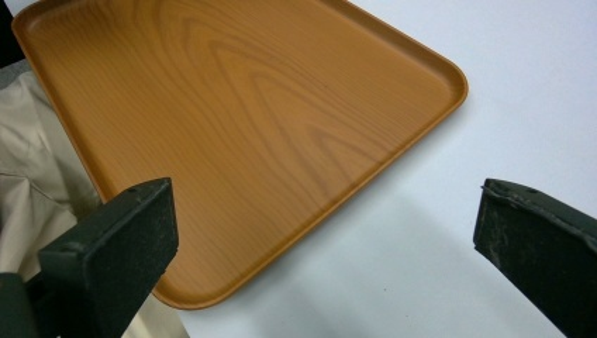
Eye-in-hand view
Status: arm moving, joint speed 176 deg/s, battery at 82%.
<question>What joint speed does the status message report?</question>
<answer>The reported joint speed is 176 deg/s.</answer>
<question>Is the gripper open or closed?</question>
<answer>Open</answer>
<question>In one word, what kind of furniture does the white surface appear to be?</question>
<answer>Table</answer>
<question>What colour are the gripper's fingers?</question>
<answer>Black</answer>
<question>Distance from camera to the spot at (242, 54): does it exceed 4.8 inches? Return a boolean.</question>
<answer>true</answer>
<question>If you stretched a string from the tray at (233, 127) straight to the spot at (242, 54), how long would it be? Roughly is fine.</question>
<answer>roughly 3 inches</answer>
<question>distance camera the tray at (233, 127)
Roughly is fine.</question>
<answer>That's 9 inches.</answer>
